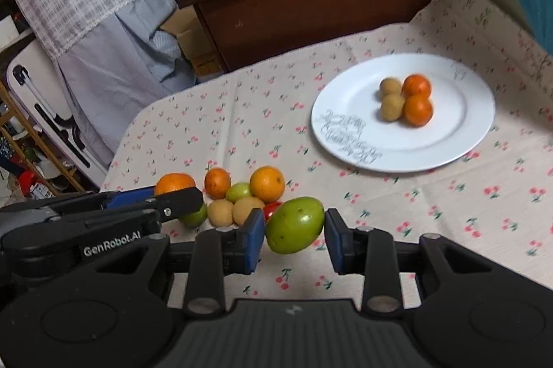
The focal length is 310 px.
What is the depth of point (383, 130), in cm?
30.8
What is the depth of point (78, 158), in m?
0.811
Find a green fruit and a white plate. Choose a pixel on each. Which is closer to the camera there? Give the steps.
Green fruit: at (295, 224), depth ≈ 13.8 cm
White plate: at (350, 128), depth ≈ 32.5 cm
Compare the depths: 13.8 < 32.5
Answer: green fruit
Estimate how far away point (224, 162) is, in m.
0.354
